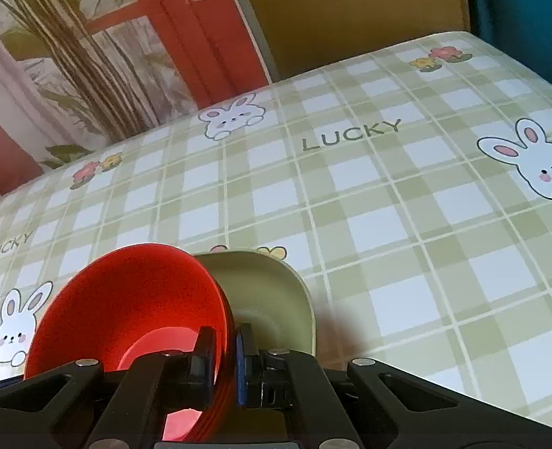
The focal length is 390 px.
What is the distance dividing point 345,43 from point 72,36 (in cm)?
35.5

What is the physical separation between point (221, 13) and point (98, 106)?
8.65 inches

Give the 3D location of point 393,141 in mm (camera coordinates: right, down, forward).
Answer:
(101, -71, 319)

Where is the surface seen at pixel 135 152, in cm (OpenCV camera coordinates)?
(-16.8, -8.8, 44.7)

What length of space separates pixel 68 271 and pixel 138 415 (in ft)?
1.039

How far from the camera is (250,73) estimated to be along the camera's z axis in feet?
1.597

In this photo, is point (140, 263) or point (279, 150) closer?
point (140, 263)

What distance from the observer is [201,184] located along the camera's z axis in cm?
35.6

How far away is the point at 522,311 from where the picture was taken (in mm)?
187

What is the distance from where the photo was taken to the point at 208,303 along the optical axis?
16.1cm

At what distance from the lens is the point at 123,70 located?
46.2 cm

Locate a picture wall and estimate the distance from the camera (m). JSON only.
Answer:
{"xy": [34, 34], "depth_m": 0.387}

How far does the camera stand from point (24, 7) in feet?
1.166

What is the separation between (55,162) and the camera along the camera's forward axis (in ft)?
1.813

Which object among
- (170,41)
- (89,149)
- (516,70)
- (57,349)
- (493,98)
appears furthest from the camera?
(89,149)

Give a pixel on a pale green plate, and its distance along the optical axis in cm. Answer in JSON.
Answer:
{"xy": [269, 296], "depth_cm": 19.7}

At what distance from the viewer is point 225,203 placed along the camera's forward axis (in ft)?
1.076

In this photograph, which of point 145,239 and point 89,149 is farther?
point 89,149

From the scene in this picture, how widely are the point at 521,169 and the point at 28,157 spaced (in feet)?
2.121
